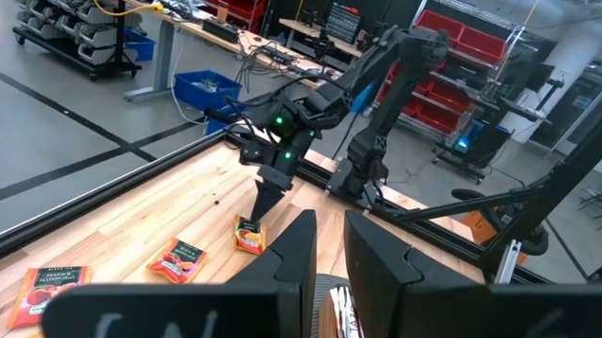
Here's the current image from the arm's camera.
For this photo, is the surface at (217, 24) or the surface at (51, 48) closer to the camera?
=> the surface at (217, 24)
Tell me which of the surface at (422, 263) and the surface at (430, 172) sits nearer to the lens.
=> the surface at (422, 263)
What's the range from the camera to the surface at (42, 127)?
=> approx. 6.4 ft
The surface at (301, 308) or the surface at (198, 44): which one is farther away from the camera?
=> the surface at (198, 44)
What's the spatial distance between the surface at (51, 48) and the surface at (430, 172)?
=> approx. 12.8 ft
